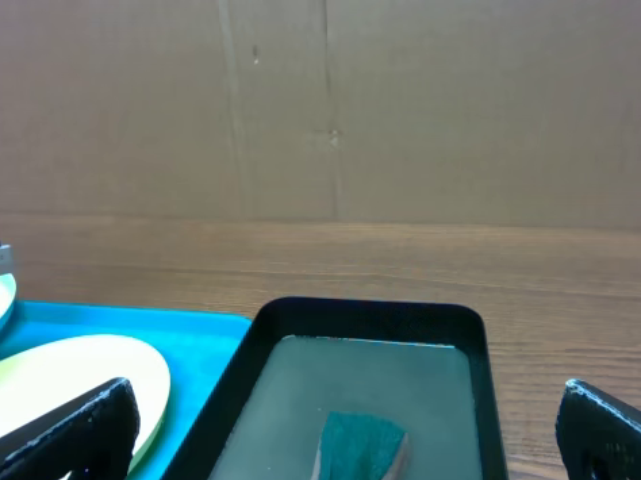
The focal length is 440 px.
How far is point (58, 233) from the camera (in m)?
0.675
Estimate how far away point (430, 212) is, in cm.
62.0
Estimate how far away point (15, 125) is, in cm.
70.0
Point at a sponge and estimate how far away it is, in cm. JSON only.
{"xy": [360, 444], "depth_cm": 26.4}
